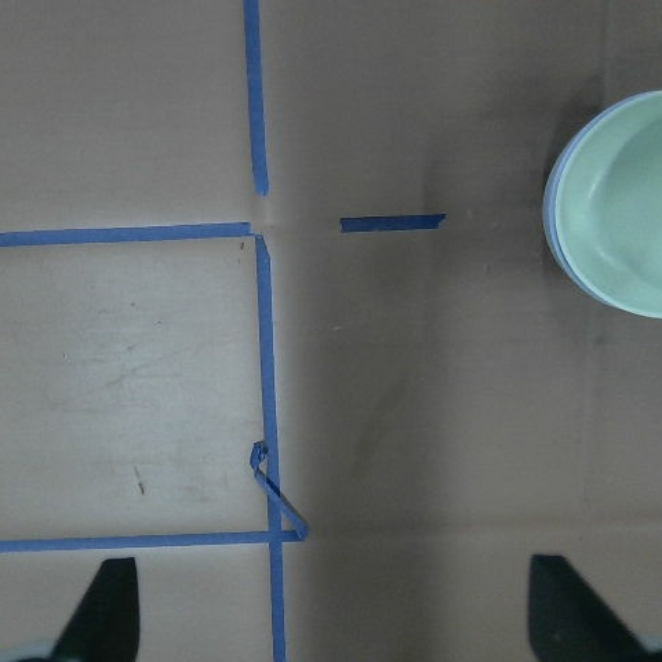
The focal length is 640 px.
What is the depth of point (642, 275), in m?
0.44
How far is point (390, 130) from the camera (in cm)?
43.9
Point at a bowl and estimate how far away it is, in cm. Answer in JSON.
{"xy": [635, 192], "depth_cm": 43.8}
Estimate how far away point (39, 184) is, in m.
0.45
